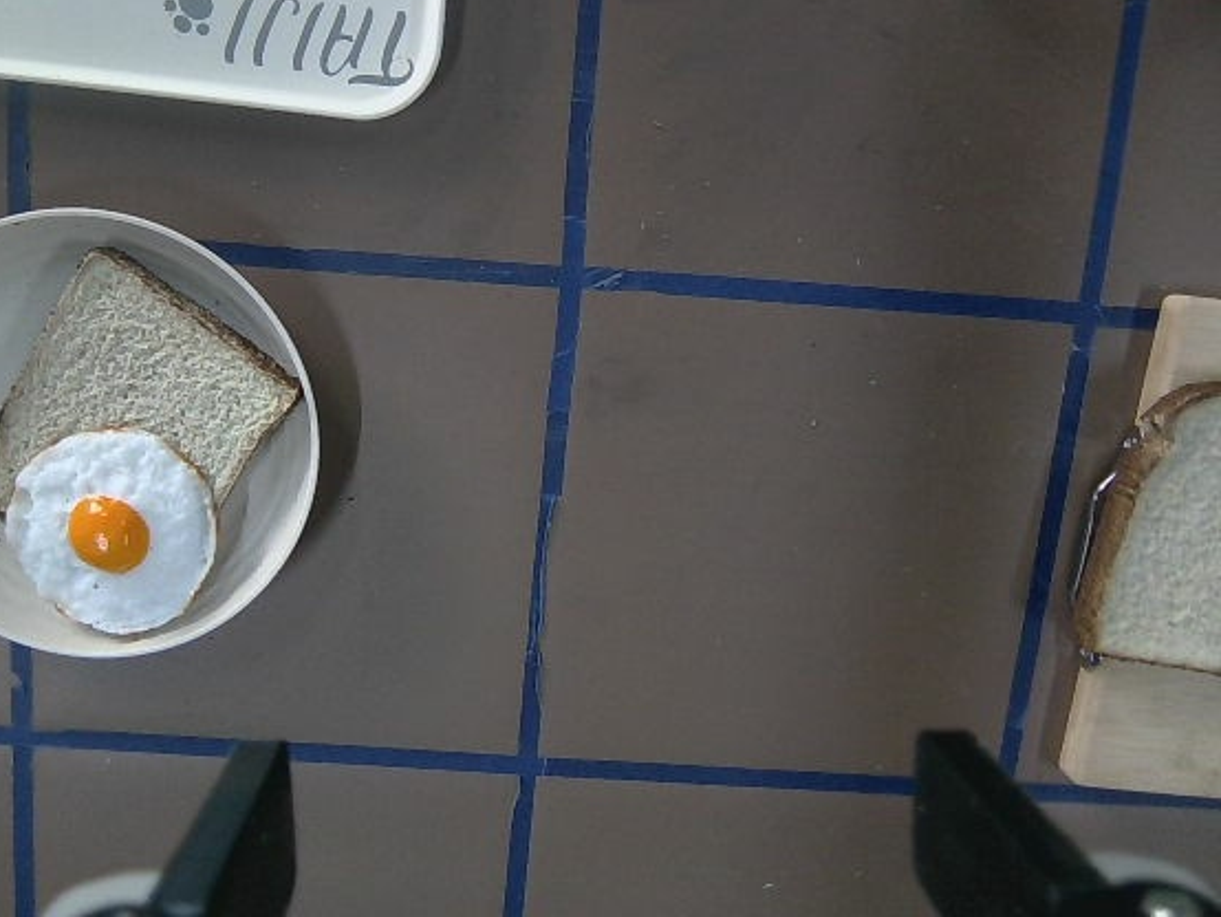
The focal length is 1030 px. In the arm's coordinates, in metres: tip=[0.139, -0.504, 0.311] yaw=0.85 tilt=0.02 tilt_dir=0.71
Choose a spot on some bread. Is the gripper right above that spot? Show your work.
Bread: at (1149, 591)
Where the gripper would land: (533, 436)
Error right in the picture: about 0.275 m
Error up in the picture: about -0.075 m
Picture right, in the arm's axes = (cos(yaw), sin(yaw)) = (cos(0.85), sin(0.85)) = (0.660, 0.751)
Picture up, in the arm's axes = (-sin(yaw), cos(yaw)) = (-0.751, 0.660)
Move = error right * picture right + error up * picture up = 0.275 * (0.660, 0.751) + (-0.075) * (-0.751, 0.660) = (0.238, 0.157) m
New position = tip + move = (0.139, -0.504) + (0.238, 0.157) = (0.377, -0.347) m
Distance to move = sqrt(0.238^2 + 0.157^2) = 0.285 m
Lined up (within 0.02 m)? 0.285 >= 0.02, so no
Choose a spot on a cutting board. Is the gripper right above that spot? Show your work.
Cutting board: at (1144, 724)
Where the gripper would land: (533, 436)
Error right in the picture: about 0.287 m
Error up in the picture: about -0.146 m
Picture right, in the arm's axes = (cos(yaw), sin(yaw)) = (cos(0.85), sin(0.85)) = (0.660, 0.751)
Picture up, in the arm's axes = (-sin(yaw), cos(yaw)) = (-0.751, 0.660)
Move = error right * picture right + error up * picture up = 0.287 * (0.660, 0.751) + (-0.146) * (-0.751, 0.660) = (0.299, 0.119) m
New position = tip + move = (0.139, -0.504) + (0.299, 0.119) = (0.438, -0.385) m
Distance to move = sqrt(0.299^2 + 0.119^2) = 0.322 m
Lined up (within 0.02 m)? 0.322 >= 0.02, so no
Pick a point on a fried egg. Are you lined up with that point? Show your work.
Fried egg: at (111, 514)
Where the gripper would land: (533, 436)
Error right in the picture: about -0.184 m
Error up in the picture: about -0.024 m
Picture right, in the arm's axes = (cos(yaw), sin(yaw)) = (cos(0.85), sin(0.85)) = (0.660, 0.751)
Picture up, in the arm's axes = (-sin(yaw), cos(yaw)) = (-0.751, 0.660)
Move = error right * picture right + error up * picture up = -0.184 * (0.660, 0.751) + (-0.024) * (-0.751, 0.660) = (-0.103, -0.154) m
New position = tip + move = (0.139, -0.504) + (-0.103, -0.154) = (0.036, -0.658) m
Distance to move = sqrt((-0.103)^2 + (-0.154)^2) = 0.185 m
Lined up (within 0.02 m)? 0.185 >= 0.02, so no
